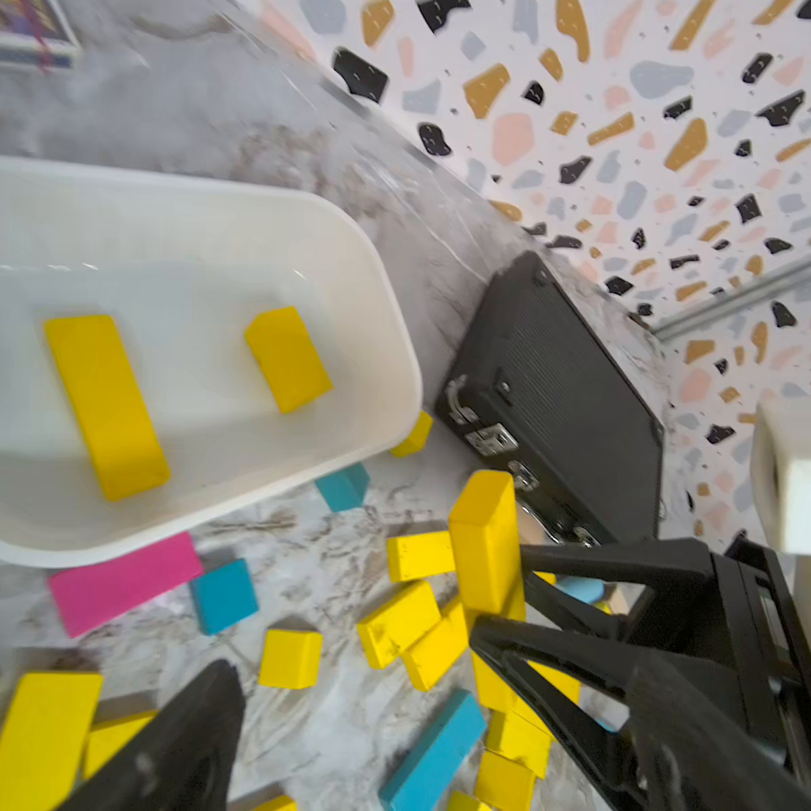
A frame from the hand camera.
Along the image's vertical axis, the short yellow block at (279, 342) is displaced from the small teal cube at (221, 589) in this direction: up.
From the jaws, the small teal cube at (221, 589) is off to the left as seen in the photo.
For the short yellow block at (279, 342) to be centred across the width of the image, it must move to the right.
